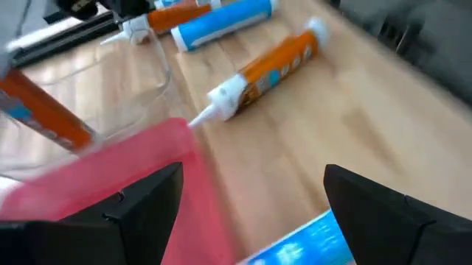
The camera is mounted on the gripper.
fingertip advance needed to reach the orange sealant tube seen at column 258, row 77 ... 278 mm
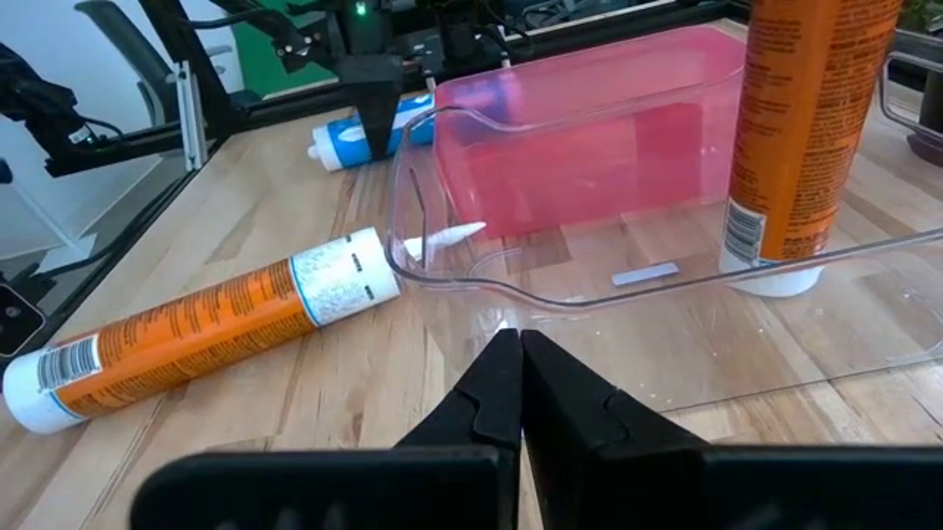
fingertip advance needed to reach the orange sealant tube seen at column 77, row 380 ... 121 mm
